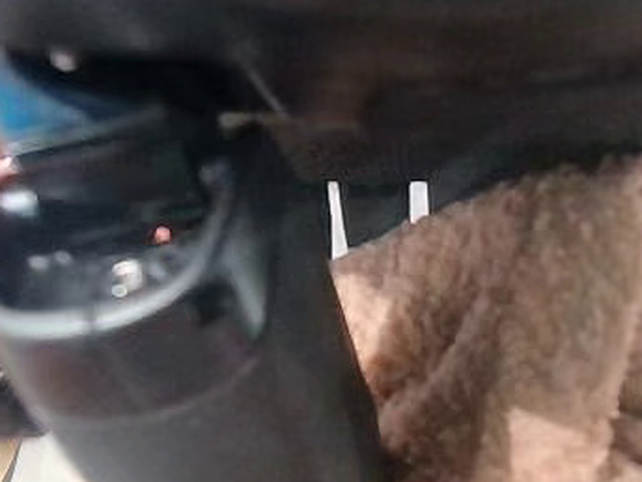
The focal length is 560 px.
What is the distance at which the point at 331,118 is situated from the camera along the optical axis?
0.220 feet

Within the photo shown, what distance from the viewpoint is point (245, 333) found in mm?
58

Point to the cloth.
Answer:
[562,355]

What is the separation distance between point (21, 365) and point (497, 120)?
5.6cm

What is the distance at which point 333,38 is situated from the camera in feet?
0.19

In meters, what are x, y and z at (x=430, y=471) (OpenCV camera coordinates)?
(0.016, 0.034, 0.077)

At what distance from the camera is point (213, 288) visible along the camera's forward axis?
0.183 ft

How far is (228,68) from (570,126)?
0.126 feet

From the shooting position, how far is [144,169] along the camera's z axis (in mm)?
61

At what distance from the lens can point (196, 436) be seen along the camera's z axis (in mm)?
62

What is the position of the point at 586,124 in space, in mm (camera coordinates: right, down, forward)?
(31, -14, 65)

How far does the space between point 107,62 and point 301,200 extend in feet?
0.07

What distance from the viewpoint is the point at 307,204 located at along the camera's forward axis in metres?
0.07

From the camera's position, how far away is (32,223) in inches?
2.41
